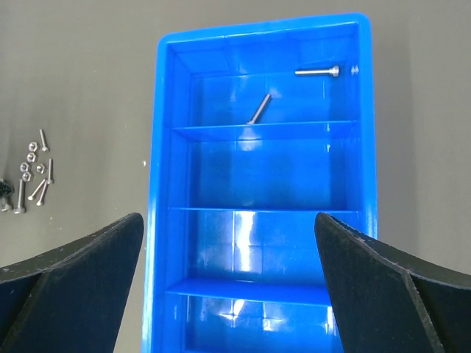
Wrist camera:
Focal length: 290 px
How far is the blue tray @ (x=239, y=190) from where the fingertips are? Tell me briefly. Around 187mm to the blue tray.
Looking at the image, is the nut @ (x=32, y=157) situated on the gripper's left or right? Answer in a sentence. It's left for the nut @ (x=32, y=157).
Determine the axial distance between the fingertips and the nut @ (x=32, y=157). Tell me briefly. Still 206mm.
